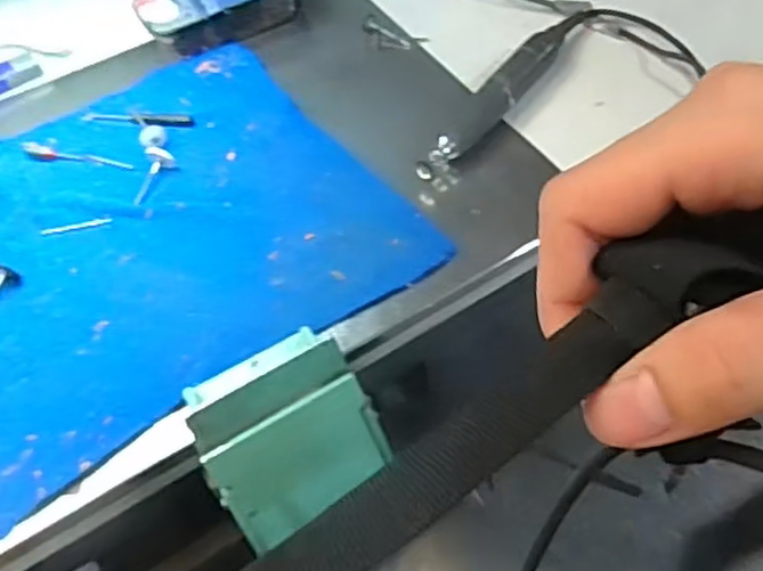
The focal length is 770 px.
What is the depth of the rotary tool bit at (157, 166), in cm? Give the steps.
Opposite edges: (147, 125), (141, 204)
True size: about 5.5 cm
Apparent size = sqrt((147 - 141)^2 + (204 - 125)^2) = 79 px
Distance from the camera = focal length * true size / apparent size = 770 * 5.5 / 79 = 53.6 cm
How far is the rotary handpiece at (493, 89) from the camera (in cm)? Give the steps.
Opposite edges: (577, 12), (428, 179)
True size: about 16.4 cm
Apparent size = sqrt((577 - 428)^2 + (179 - 12)^2) = 224 px
Distance from the camera = focal length * true size / apparent size = 770 * 16.4 / 224 = 56.4 cm
